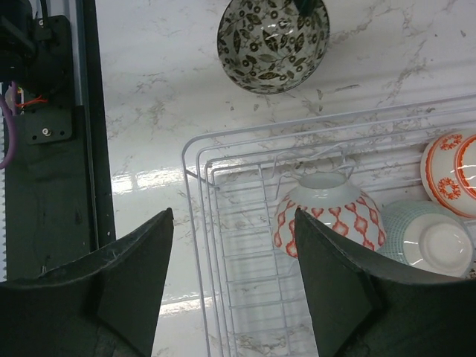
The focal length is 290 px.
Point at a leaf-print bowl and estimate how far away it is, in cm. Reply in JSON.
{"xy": [271, 47], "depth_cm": 34.9}
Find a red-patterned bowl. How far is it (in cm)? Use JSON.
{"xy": [448, 160], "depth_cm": 33.1}
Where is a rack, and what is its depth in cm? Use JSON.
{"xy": [240, 170], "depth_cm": 39.6}
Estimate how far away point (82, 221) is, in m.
0.39
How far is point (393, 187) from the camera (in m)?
0.38
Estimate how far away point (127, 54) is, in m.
0.43
